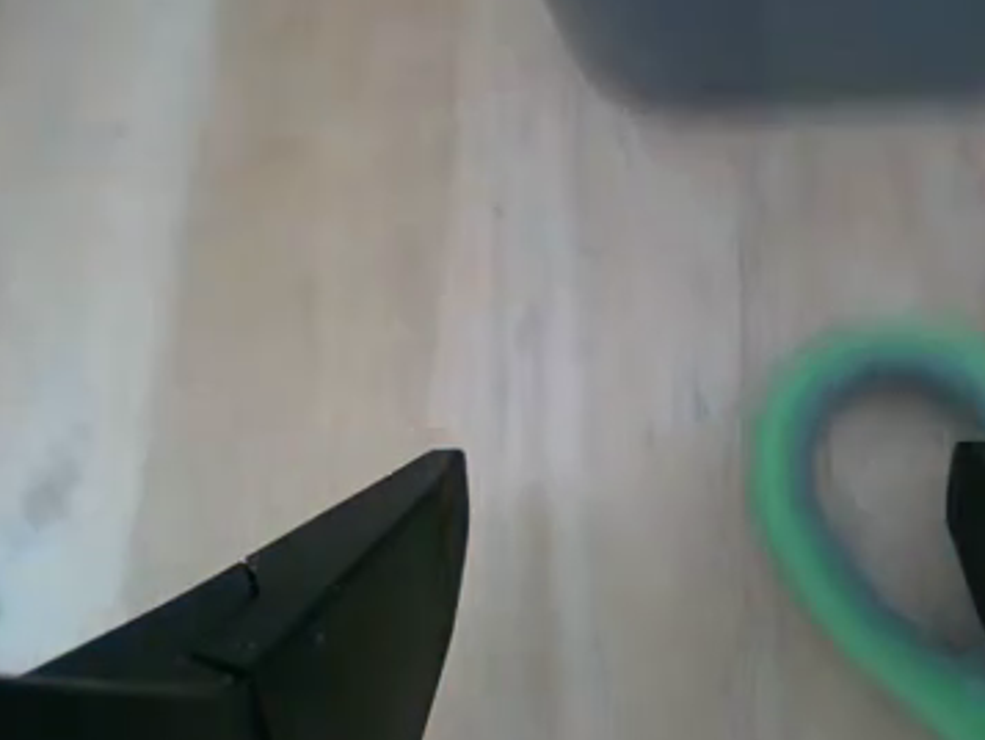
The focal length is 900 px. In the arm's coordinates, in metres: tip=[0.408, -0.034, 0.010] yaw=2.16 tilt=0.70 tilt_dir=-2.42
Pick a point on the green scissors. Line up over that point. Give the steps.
Green scissors: pixel (771, 462)
Where the gripper would land: (706, 497)
Offset right in the picture ≈ 0.009 m
Offset up in the picture ≈ 0.005 m
Picture right, in the arm's axes = (cos(yaw), sin(yaw)) = (cos(2.16), sin(2.16)) = (-0.556, 0.831)
Picture up, in the arm's axes = (-sin(yaw), cos(yaw)) = (-0.831, -0.556)
Move = offset right × picture right + offset up × picture up = 0.009 × (-0.556, 0.831) + 0.005 × (-0.831, -0.556) = (-0.009, 0.005) m
New position = tip + move = (0.408, -0.034) + (-0.009, 0.005) = (0.399, -0.029) m
Distance to move = √((-0.009)² + 0.005²) = 0.010 m
Already lined up (within 0.02 m)? 0.010 < 0.02, so yes
